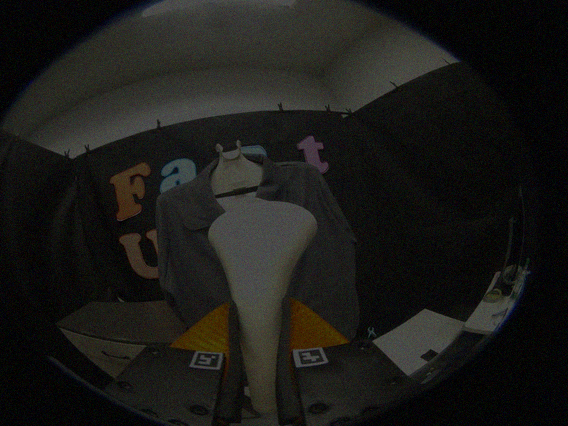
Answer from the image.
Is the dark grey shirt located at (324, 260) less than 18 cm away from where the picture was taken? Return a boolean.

False

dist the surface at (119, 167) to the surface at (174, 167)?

38.6 cm

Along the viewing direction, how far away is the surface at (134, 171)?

83.1 cm

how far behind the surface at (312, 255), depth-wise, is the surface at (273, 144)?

69.1 cm

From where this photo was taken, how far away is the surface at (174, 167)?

93.0 cm

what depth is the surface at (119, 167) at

79.3 cm

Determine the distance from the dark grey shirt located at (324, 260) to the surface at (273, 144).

93.7 cm

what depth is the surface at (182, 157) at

95.1 cm

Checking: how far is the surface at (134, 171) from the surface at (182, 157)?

32.0 cm

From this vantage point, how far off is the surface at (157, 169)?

89.4 cm

